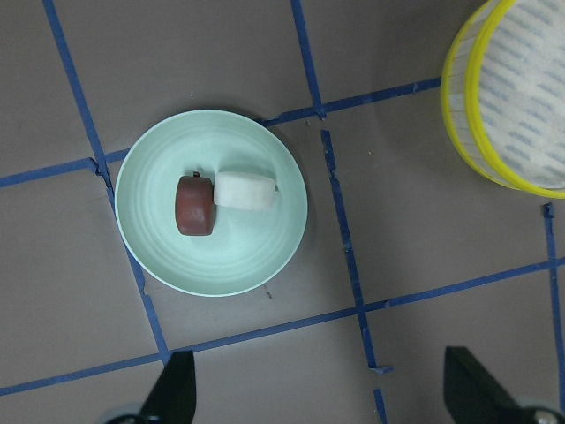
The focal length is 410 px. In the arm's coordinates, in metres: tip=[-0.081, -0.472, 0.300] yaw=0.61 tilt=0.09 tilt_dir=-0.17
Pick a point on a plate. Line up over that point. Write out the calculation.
Plate: pixel (250, 245)
Going straight down, the gripper lands at: (280, 218)
Offset right in the image ≈ -0.034 m
Offset up in the image ≈ -0.030 m
Image right, in the arm's axes = (cos(yaw), sin(yaw)) = (cos(0.61), sin(0.61)) = (0.820, 0.573)
Image up, in the arm's axes = (-sin(yaw), cos(yaw)) = (-0.573, 0.820)
Move = offset right · image right + offset up · image up = -0.034 · (0.820, 0.573) + (-0.030) · (-0.573, 0.820) = (-0.011, -0.044) m
Goal = tip + move = (-0.081, -0.472) + (-0.011, -0.044) = (-0.092, -0.516) m
Distance to move = √((-0.011)² + (-0.044)²) = 0.045 m
Already lined up (within 0.02 m)? 0.045 ≥ 0.02, so no
